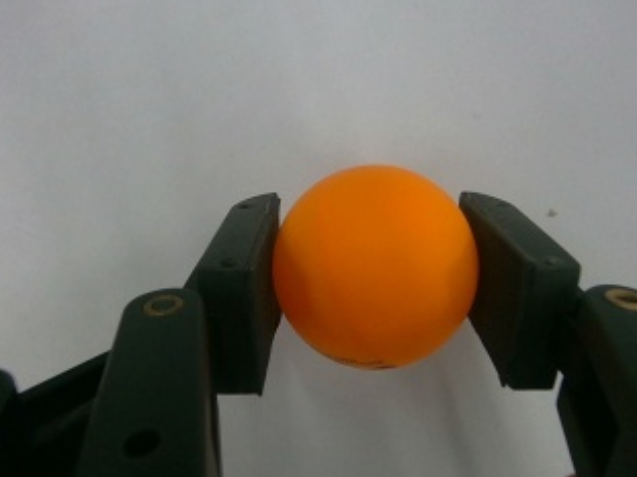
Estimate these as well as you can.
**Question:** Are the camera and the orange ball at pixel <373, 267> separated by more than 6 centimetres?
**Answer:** yes

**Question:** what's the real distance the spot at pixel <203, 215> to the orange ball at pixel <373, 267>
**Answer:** roughly 6.7 centimetres

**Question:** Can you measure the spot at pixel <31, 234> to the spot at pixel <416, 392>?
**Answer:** roughly 12.2 centimetres

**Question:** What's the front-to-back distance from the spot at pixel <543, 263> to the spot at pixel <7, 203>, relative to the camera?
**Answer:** roughly 6.7 centimetres

